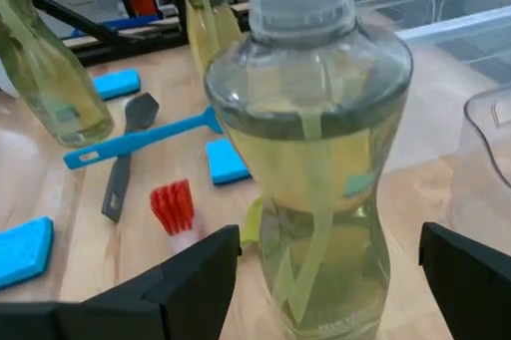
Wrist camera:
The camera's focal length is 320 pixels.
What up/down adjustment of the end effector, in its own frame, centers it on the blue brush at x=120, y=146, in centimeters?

3.3cm down.

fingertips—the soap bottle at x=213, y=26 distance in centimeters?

36.8cm.

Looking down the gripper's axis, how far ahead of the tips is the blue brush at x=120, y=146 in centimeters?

25.2cm.

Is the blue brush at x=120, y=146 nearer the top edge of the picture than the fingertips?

Yes.

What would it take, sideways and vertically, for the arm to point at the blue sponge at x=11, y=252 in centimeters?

26.5cm to the left, then 10.4cm down.

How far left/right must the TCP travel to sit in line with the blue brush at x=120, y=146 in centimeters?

20.7cm to the left.

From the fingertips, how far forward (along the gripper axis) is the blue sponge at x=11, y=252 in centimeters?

14.6cm.

